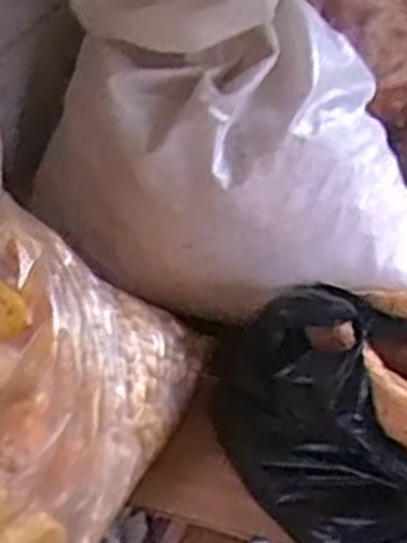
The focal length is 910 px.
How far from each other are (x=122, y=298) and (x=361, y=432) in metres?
0.22

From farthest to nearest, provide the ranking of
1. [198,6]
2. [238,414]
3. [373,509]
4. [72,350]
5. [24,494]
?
1. [198,6]
2. [238,414]
3. [373,509]
4. [72,350]
5. [24,494]

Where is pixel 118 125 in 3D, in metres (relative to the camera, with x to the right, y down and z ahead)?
(-0.072, -0.123, 0.777)

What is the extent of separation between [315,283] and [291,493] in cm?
21.3

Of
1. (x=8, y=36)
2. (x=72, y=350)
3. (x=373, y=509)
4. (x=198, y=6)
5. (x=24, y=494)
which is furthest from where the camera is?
(x=8, y=36)

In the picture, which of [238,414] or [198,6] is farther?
[198,6]

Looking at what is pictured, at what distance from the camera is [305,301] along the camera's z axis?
0.76m

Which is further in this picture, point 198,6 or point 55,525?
point 198,6

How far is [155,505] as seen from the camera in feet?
2.44

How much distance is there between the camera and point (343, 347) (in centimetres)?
74.3

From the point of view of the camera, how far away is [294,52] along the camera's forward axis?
0.85 m

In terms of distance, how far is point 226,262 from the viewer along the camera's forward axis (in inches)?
32.31

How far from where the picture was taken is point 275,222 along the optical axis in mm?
799

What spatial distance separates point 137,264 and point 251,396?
0.17 m

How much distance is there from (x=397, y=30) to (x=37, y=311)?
2.337 feet

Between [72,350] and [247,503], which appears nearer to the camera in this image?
[72,350]

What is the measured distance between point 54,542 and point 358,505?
0.23 metres

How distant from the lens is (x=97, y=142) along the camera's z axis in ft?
2.64

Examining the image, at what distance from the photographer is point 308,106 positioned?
829mm

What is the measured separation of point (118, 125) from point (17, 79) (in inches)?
13.28

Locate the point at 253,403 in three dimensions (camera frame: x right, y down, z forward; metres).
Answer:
(0.042, 0.110, 0.752)

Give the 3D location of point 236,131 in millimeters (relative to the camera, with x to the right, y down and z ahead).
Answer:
(29, -120, 790)

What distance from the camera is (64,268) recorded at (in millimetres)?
650
